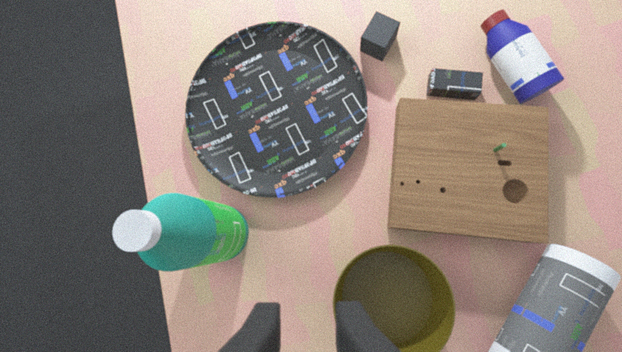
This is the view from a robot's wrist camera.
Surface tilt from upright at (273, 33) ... 64 deg
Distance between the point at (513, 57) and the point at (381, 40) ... 150 mm
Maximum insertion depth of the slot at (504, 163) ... 11 mm
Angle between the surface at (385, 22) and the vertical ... 90 deg
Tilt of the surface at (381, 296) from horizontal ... 0 deg
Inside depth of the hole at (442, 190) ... 9 mm
